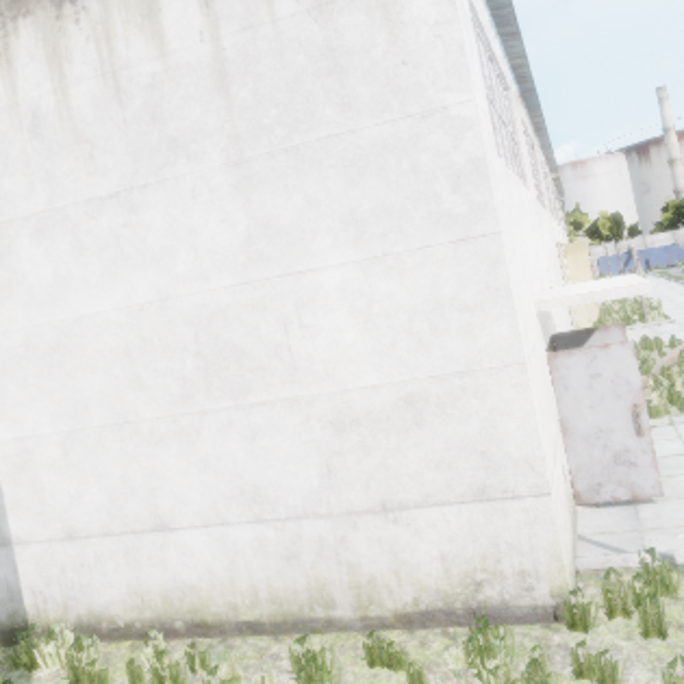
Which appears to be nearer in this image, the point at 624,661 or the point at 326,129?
the point at 624,661

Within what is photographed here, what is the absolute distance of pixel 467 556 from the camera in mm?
7383

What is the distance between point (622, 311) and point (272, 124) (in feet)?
90.4

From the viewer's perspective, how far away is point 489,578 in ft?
24.1

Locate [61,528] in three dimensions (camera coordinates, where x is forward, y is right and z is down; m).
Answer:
(9.06, -3.43, 2.24)

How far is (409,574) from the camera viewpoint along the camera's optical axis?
7.62 meters

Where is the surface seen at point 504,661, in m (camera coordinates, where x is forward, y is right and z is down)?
(6.18, 1.41, 2.69)

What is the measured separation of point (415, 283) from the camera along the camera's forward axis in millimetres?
7175

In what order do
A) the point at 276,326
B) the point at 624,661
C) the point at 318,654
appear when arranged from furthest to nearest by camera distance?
the point at 276,326 → the point at 318,654 → the point at 624,661

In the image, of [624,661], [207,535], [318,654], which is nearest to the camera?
[624,661]

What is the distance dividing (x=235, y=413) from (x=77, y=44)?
4.77 metres

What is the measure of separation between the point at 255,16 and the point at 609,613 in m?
7.18

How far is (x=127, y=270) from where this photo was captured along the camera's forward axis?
27.2 ft

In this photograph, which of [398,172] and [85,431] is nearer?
[398,172]

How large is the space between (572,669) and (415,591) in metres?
1.80

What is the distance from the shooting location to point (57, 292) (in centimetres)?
866

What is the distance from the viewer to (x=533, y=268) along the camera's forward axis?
10288 millimetres

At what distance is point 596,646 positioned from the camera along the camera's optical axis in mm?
6629

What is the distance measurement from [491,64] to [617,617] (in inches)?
326

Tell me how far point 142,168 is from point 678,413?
448 inches

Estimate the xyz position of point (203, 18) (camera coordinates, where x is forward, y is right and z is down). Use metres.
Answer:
(7.57, -1.55, -3.66)

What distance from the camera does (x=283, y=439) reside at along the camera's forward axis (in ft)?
25.9

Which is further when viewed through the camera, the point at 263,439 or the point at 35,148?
the point at 35,148
